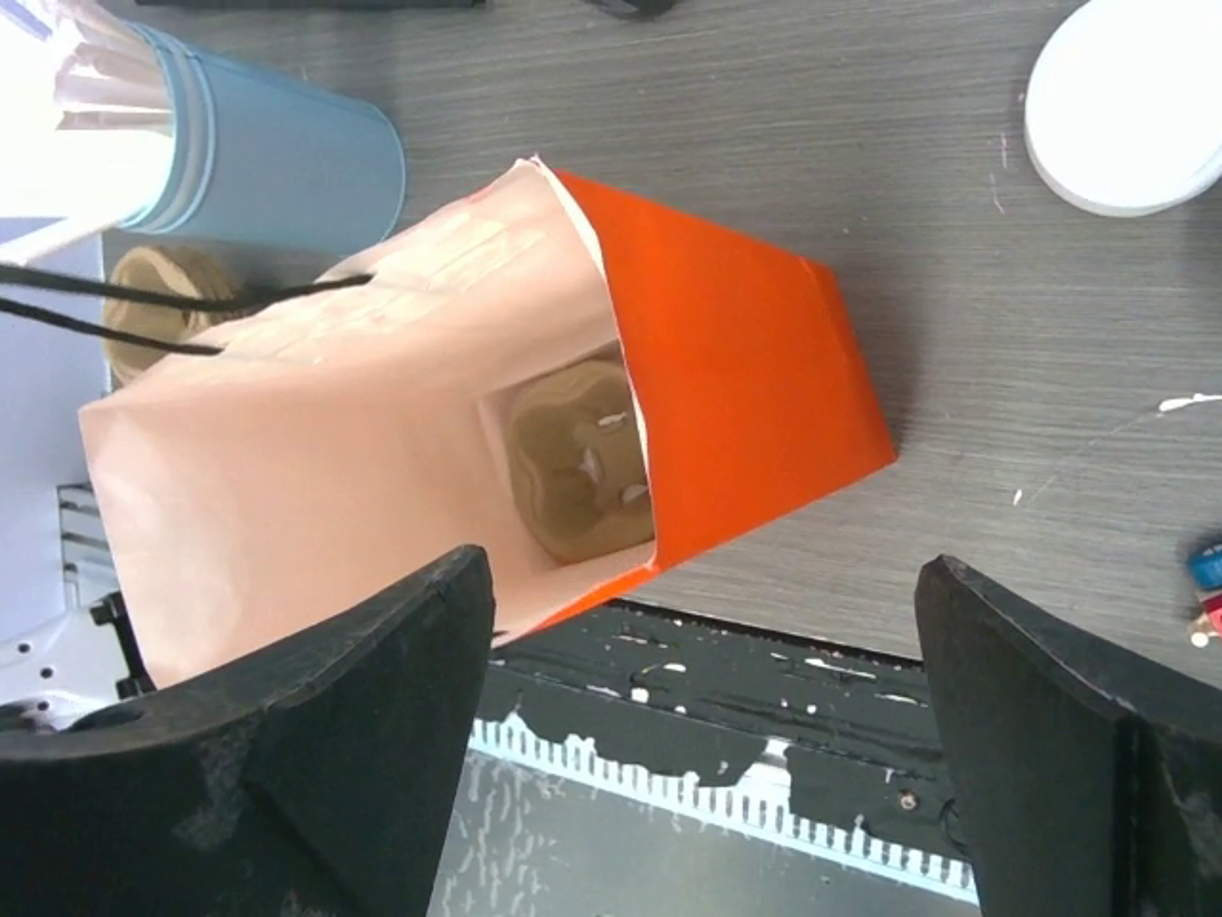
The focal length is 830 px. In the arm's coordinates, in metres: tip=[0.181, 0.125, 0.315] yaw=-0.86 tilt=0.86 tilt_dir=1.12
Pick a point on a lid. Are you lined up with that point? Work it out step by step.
Lid: pixel (1154, 71)
Where the gripper would land if lowered straight down: (958, 448)
Offset right in the picture ≈ 0.082 m
Offset up in the picture ≈ 0.166 m
Picture right, in the arm's axes = (cos(yaw), sin(yaw)) = (cos(-0.86), sin(-0.86)) = (0.652, -0.758)
Picture up, in the arm's axes = (-sin(yaw), cos(yaw)) = (0.758, 0.652)
Move = offset right × picture right + offset up × picture up = 0.082 × (0.652, -0.758) + 0.166 × (0.758, 0.652) = (0.179, 0.046) m
Goal = tip + move = (0.181, 0.125) + (0.179, 0.046) = (0.360, 0.171) m
Length of the move = √(0.179² + 0.046²) = 0.185 m
Lined up (within 0.02 m)? 0.185 ≥ 0.02, so no
